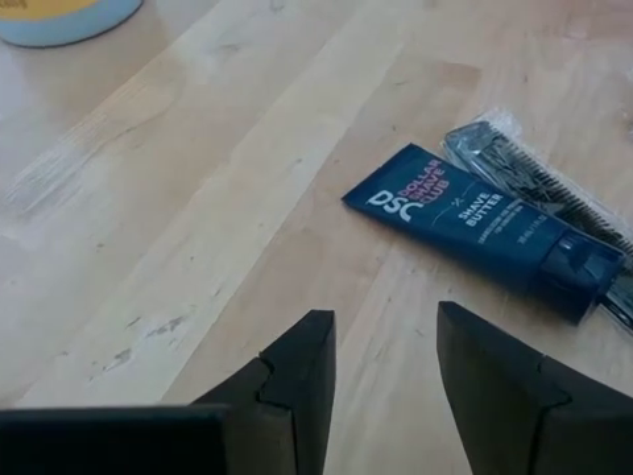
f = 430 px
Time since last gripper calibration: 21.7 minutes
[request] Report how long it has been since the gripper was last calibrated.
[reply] It has been 21.7 minutes since the gripper was last calibrated.
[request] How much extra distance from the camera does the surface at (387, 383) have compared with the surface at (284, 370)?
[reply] approximately 71 mm
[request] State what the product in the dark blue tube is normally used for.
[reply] It is normally spread on the skin to help a razor glide while shaving.
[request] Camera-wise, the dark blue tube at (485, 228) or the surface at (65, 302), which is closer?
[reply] the dark blue tube at (485, 228)
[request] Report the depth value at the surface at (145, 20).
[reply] approximately 298 mm
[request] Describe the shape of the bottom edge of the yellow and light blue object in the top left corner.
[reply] Curved and rounded
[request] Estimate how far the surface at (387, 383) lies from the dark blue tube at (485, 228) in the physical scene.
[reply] approximately 63 mm
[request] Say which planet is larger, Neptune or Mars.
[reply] Neptune is larger
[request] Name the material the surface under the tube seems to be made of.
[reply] Light-colored wood
